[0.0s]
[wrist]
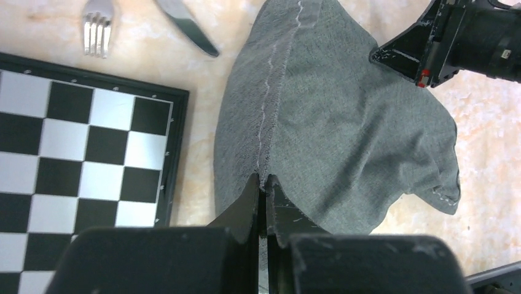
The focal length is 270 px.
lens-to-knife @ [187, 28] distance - 28.8 cm
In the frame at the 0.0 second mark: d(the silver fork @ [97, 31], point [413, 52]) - 34.2 cm
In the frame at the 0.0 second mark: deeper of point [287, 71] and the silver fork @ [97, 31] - Point [287, 71]
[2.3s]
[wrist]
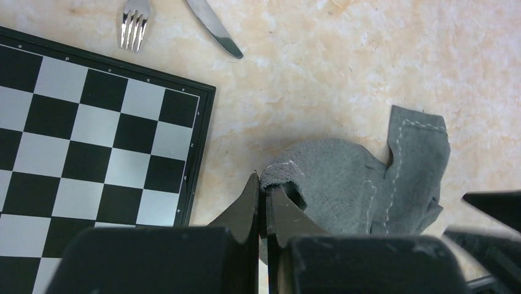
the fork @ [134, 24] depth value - 27.8 cm
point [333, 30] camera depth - 37.5 cm
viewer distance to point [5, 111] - 22.7 cm
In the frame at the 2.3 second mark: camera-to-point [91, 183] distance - 24.9 cm
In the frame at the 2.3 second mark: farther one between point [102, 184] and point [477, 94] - Point [477, 94]
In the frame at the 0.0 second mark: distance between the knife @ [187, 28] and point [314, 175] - 23.0 cm
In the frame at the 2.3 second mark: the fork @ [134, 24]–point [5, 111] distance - 14.1 cm
